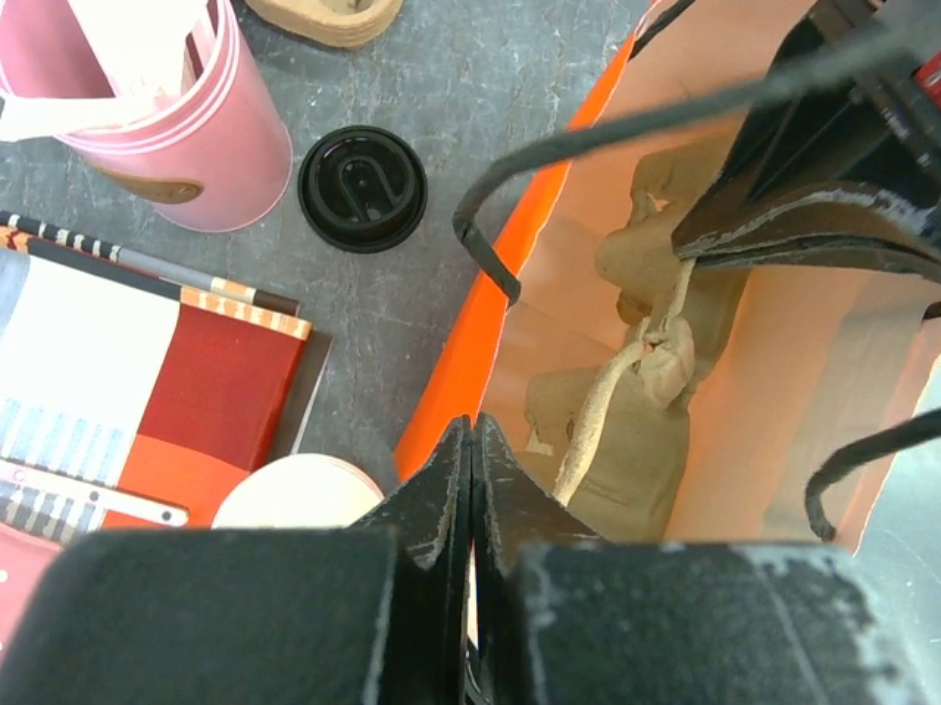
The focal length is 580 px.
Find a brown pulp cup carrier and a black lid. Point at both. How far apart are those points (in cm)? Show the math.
Brown pulp cup carrier: at (334, 22), depth ≈ 35.0 cm
Black lid: at (360, 179), depth ≈ 38.8 cm
Offset in the image plane ≈ 8.6 cm
Depth offset = 38.8 − 35.0 = 3.8 cm
Total distance = √(offset in the image plane² + depth offset²) = √(8.6² + 3.8²) = 9.4 cm
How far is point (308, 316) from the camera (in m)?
0.40
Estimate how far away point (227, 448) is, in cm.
37.8
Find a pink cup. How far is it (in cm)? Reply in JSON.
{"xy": [210, 157], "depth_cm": 29.4}
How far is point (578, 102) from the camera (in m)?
0.43
